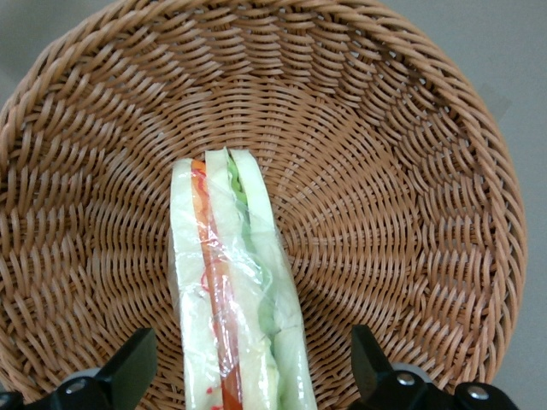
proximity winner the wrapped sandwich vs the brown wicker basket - the wrapped sandwich
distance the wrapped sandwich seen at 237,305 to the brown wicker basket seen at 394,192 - 13.3 centimeters
